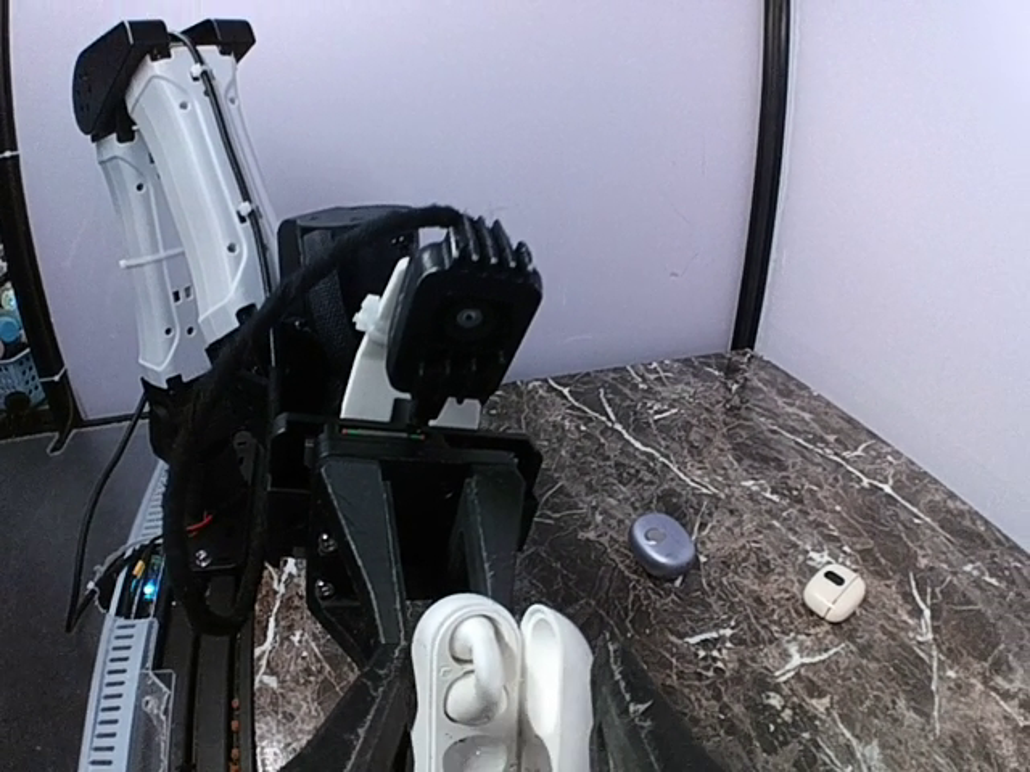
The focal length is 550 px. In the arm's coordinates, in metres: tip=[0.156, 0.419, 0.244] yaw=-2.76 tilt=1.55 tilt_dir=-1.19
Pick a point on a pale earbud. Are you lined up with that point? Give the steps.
Pale earbud: pixel (485, 673)
Where the gripper would land if lowered straight down: (497, 753)
Offset right in the image ~ -0.003 m
Offset up in the image ~ 0.012 m
Image right, in the arm's axes = (cos(yaw), sin(yaw)) = (cos(-2.76), sin(-2.76)) = (-0.928, -0.372)
Image up, in the arm's axes = (-sin(yaw), cos(yaw)) = (0.372, -0.928)
Move = offset right * image right + offset up * image up = -0.003 * (-0.928, -0.372) + 0.012 * (0.372, -0.928) = (0.007, -0.010) m
New position = tip + move = (0.156, 0.419) + (0.007, -0.010) = (0.163, 0.409) m
Distance to move = sqrt(0.007**2 + (-0.010)**2) = 0.012 m
Lined up (within 0.02 m)? 0.012 < 0.02, so yes
